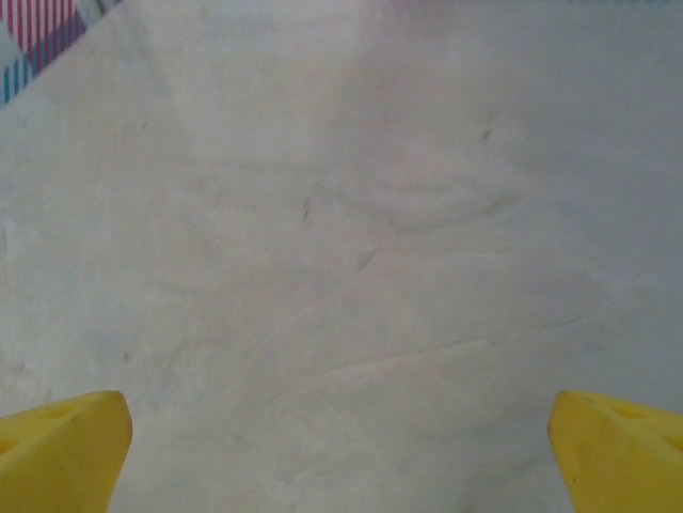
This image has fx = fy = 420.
**Give the 3D distance separating the surface at (x=467, y=461) and the surface at (x=671, y=291).
A) 27 mm
B) 113 mm
C) 44 mm
D) 70 mm**
B

**Depth check: is the surface at (x=566, y=198) in front of the surface at (x=648, y=410) from the camera's point of view?
A) No
B) Yes**
A

**For this image, is the camera closer to the surface at (x=467, y=461) or not, when compared with the surface at (x=671, y=291)?
A) No
B) Yes**
B

**Tell me how far into the scene the surface at (x=445, y=460) sits, measured from the camera.
A) 585 mm
B) 221 mm
C) 136 mm
D) 359 mm**
C

